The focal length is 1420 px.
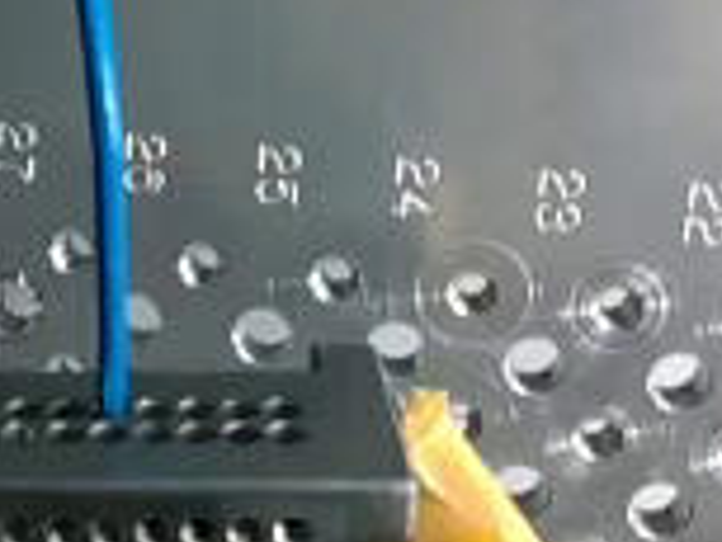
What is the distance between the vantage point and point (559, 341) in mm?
215

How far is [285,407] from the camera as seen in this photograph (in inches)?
4.79

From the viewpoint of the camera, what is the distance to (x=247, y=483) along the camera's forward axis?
0.11m

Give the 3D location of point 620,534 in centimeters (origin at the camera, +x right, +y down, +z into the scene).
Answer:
(3.8, 3.9, 22.3)

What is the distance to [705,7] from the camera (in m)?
0.20

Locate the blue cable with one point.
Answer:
[96, 58]

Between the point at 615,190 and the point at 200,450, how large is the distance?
110 mm

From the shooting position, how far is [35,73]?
20.6cm

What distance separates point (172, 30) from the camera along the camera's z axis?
0.671 ft

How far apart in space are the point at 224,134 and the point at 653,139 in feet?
0.20

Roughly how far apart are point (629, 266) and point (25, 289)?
89 mm

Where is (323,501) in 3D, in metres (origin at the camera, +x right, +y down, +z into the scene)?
(-0.003, 0.018, 0.112)

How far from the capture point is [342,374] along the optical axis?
128 mm

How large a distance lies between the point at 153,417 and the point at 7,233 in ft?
0.34

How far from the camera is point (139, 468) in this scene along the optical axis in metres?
0.11
